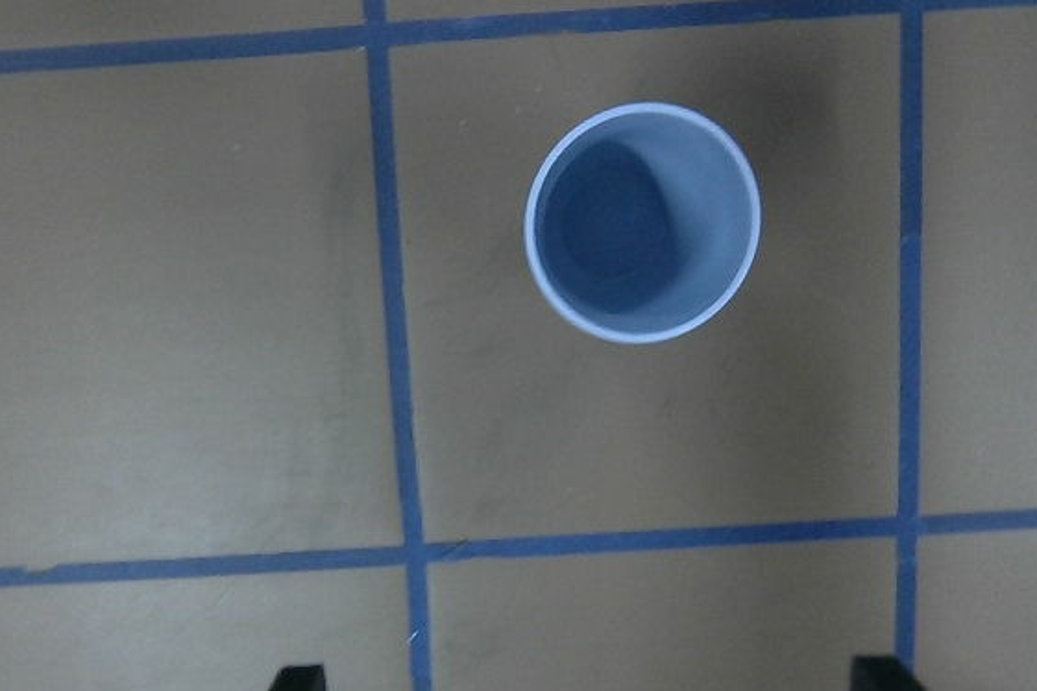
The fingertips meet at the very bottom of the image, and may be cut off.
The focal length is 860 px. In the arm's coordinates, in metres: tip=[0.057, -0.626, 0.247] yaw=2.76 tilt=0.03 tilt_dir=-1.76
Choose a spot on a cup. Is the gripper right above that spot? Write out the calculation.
Cup: at (646, 207)
Where the gripper would land: (549, 446)
Offset right in the picture ≈ 0.046 m
Offset up in the picture ≈ 0.110 m
Picture right, in the arm's axes = (cos(yaw), sin(yaw)) = (cos(2.76), sin(2.76)) = (-0.928, 0.372)
Picture up, in the arm's axes = (-sin(yaw), cos(yaw)) = (-0.372, -0.928)
Move = offset right × picture right + offset up × picture up = 0.046 × (-0.928, 0.372) + 0.110 × (-0.372, -0.928) = (-0.084, -0.085) m
Target = tip + move = (0.057, -0.626) + (-0.084, -0.085) = (-0.027, -0.711) m
Distance to move = √((-0.084)² + (-0.085)²) = 0.120 m
Lined up (within 0.02 m)? 0.120 ≥ 0.02, so no
